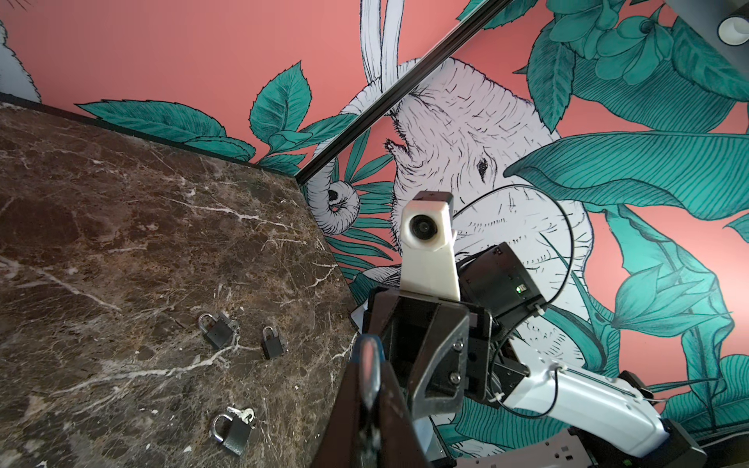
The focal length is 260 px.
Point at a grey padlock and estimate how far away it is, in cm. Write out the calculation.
Position in the image: (232, 442)
Edges: (211, 423), (247, 441)
Apparent size = √((247 - 211)² + (441 - 423)²) = 40 px
Real size ≈ 5.0 cm
Depth = focal length · real size / apparent size = 260 · 5.0 / 40 = 32.5 cm
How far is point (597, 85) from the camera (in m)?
0.599
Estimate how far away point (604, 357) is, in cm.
59.9
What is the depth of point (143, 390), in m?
0.291
